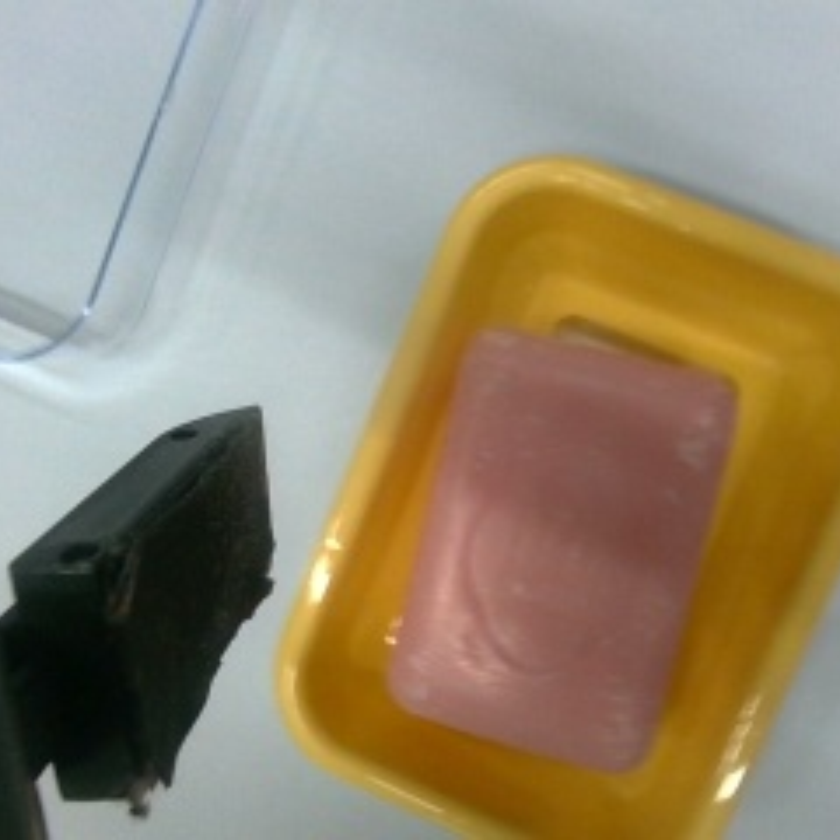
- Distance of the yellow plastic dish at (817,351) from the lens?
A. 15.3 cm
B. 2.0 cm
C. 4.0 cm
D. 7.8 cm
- A. 15.3 cm
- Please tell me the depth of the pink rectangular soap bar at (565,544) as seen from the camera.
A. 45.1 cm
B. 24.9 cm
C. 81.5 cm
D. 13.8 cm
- D. 13.8 cm
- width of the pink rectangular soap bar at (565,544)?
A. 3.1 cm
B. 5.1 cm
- B. 5.1 cm
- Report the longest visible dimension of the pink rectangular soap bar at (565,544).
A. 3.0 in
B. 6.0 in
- A. 3.0 in
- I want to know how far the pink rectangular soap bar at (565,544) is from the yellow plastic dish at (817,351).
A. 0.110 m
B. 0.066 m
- B. 0.066 m
